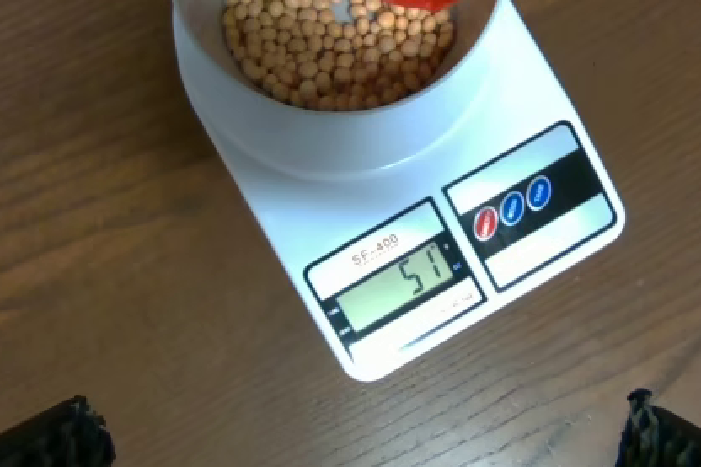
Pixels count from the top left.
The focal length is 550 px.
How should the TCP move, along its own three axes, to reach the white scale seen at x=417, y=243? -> Right by 0.024 metres; down by 0.037 metres; forward by 0.153 metres
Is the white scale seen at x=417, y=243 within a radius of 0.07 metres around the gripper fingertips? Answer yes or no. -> No
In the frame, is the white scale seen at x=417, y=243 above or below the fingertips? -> Above
